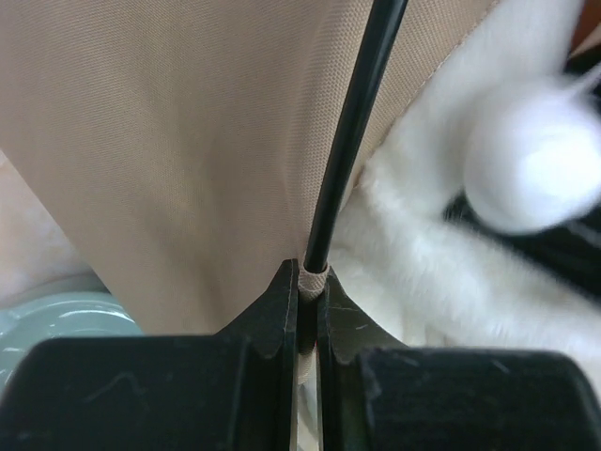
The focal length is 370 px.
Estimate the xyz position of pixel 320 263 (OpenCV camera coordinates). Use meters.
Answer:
(0.004, 0.011, 0.108)

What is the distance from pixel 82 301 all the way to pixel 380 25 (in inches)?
9.21

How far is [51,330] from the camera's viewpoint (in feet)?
0.792

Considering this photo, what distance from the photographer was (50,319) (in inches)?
9.12

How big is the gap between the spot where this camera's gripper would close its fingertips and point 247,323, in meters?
0.065

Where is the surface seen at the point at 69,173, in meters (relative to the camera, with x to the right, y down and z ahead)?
(-0.129, -0.029, 0.199)

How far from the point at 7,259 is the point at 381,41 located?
0.292 metres

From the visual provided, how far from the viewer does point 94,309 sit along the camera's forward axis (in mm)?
235

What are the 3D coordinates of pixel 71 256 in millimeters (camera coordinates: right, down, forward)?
(-173, 23, 269)

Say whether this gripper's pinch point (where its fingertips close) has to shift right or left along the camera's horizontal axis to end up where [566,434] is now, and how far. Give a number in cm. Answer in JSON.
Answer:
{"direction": "right", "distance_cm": 2.0}

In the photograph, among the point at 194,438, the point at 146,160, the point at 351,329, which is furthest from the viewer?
the point at 146,160

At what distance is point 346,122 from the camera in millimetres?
88

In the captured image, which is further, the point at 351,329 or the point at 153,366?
the point at 351,329

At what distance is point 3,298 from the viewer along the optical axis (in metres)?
0.247

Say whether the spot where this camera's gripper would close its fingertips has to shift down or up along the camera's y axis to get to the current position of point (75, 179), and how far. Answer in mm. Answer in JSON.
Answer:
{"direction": "up", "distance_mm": 44}

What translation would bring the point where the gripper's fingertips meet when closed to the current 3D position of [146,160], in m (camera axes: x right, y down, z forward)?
(-0.085, -0.054, 0.044)

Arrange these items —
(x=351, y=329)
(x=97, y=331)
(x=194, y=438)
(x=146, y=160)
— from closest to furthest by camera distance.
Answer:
1. (x=194, y=438)
2. (x=351, y=329)
3. (x=146, y=160)
4. (x=97, y=331)

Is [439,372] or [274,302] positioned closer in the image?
[439,372]

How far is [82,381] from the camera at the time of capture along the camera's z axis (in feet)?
0.104

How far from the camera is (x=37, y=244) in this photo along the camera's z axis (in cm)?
26.3

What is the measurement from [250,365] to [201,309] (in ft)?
0.585

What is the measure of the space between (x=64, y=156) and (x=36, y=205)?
103 mm

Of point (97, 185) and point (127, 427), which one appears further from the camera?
point (97, 185)

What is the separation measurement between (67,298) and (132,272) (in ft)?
0.162

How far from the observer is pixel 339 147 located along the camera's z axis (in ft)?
0.301

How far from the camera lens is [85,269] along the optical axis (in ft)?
0.891
